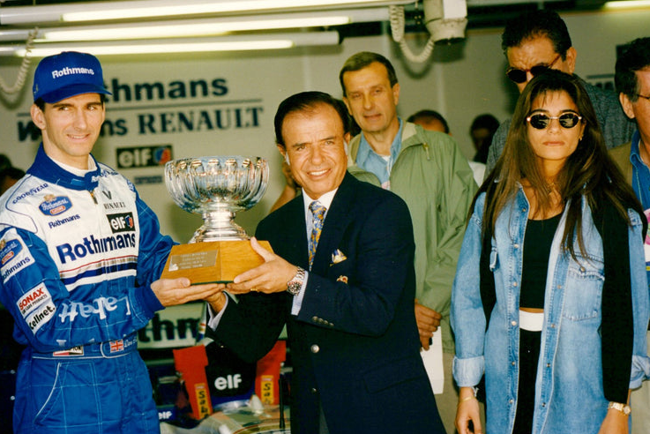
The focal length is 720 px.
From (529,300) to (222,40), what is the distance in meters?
2.96

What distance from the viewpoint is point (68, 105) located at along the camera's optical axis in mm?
2351

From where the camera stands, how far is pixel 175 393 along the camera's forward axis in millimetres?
3785

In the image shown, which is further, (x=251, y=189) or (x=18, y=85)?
(x=18, y=85)

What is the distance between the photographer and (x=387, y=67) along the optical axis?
3555mm

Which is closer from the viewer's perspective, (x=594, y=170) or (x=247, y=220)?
(x=594, y=170)

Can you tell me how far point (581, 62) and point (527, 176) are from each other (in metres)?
3.53

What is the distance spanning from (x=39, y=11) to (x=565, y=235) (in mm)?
2826

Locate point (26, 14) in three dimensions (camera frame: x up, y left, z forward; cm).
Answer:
(103, 152, 364)

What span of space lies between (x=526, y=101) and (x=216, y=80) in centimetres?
360

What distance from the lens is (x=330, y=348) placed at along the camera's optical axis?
207cm

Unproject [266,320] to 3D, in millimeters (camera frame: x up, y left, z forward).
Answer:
(-329, 185, 2274)

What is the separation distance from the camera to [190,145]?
18.3 ft

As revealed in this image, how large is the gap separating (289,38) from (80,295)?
9.31 ft

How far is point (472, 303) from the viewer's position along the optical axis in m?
2.42

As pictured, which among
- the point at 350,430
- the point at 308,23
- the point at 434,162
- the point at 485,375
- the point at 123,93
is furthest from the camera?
the point at 123,93

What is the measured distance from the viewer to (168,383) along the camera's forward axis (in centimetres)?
384

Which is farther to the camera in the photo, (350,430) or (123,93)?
(123,93)

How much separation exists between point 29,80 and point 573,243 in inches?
178

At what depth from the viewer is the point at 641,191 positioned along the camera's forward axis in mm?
2558

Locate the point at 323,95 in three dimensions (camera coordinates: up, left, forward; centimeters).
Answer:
(37, 1, 220)

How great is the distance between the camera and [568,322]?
2201 mm

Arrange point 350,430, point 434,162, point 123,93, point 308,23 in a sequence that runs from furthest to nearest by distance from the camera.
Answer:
point 123,93, point 308,23, point 434,162, point 350,430
